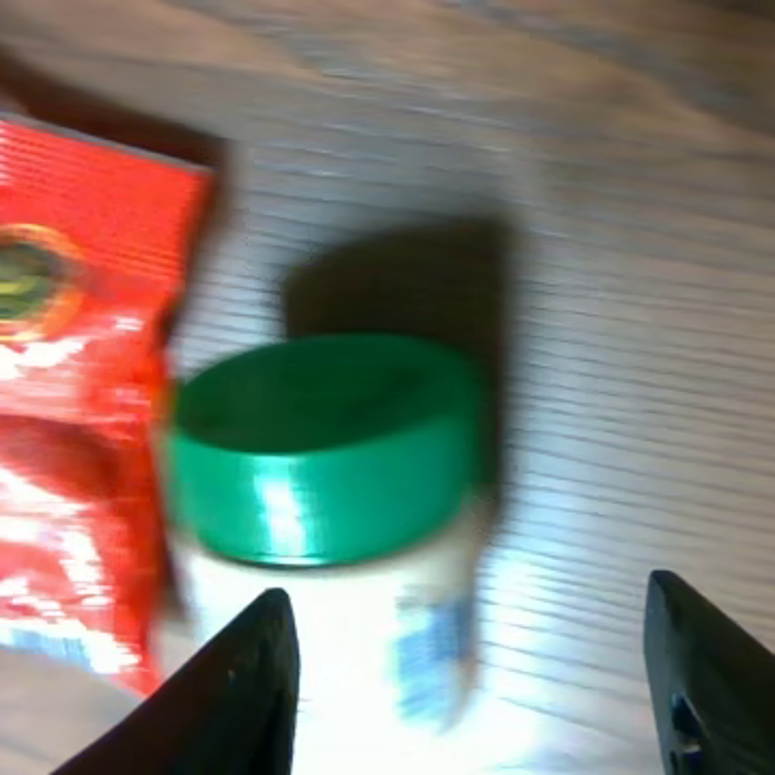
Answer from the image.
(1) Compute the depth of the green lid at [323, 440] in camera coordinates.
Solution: Approximately 12.8 cm
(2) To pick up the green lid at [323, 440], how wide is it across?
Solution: Approximately 6.1 cm
